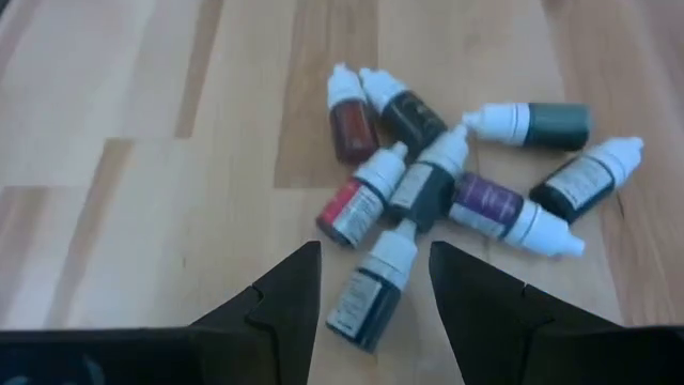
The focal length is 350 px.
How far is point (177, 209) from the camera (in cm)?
15.3
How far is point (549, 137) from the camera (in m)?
0.137
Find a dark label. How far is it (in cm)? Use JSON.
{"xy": [487, 204], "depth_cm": 12.4}
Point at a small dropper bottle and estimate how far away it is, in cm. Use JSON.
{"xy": [361, 313], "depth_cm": 11.3}
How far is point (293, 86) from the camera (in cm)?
17.4
